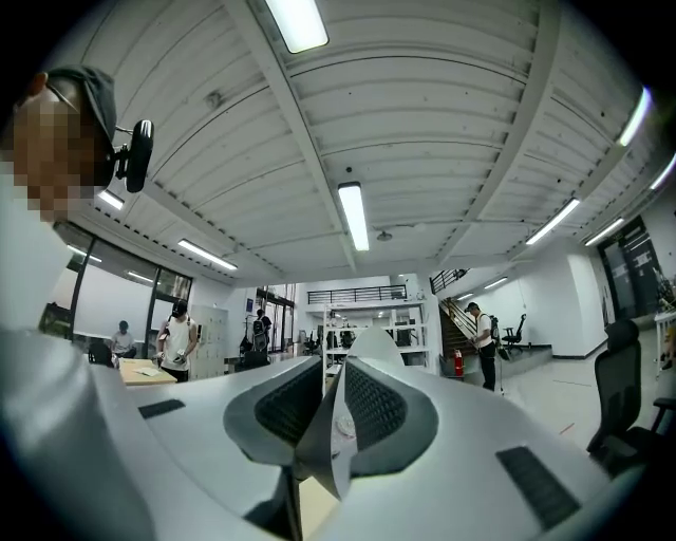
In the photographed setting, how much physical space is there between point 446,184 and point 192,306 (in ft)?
17.657

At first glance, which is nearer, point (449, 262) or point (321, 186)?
point (321, 186)

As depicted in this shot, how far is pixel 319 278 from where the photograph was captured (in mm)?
3972

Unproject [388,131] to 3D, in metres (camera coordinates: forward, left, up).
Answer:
(1.070, -0.464, 1.242)

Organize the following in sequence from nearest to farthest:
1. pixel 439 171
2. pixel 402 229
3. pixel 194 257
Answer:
pixel 439 171 < pixel 402 229 < pixel 194 257

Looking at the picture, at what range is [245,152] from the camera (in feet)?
3.893

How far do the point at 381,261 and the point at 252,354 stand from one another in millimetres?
3062

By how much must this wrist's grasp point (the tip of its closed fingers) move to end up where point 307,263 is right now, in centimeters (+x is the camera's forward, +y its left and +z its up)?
(355.9, 60.2, 32.7)

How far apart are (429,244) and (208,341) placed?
5537 millimetres

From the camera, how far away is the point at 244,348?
173.72 inches

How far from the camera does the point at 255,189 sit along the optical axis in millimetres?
1632

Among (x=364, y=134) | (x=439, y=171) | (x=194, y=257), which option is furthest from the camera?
(x=194, y=257)

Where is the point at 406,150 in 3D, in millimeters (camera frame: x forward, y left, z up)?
(1222, -681, 1186)

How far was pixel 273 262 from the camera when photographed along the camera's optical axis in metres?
3.566

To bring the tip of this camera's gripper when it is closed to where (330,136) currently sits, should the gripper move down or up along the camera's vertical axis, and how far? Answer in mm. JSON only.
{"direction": "up", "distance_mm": 1262}

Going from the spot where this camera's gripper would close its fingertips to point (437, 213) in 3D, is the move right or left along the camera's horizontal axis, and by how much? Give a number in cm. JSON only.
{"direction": "right", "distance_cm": 151.9}

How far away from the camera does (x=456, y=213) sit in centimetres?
197.4

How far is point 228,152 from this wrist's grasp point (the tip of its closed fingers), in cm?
189.2

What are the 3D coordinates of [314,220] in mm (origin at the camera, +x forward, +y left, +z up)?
(2241, 290, 799)

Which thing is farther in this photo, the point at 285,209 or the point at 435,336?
the point at 435,336

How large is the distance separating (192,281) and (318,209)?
4.208 metres

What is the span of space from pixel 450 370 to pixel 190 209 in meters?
5.118

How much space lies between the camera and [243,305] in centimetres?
512.6

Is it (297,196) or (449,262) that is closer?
(297,196)

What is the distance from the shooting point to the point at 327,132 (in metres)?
1.103

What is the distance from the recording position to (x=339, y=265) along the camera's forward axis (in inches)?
149.87

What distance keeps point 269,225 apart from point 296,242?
0.612 m
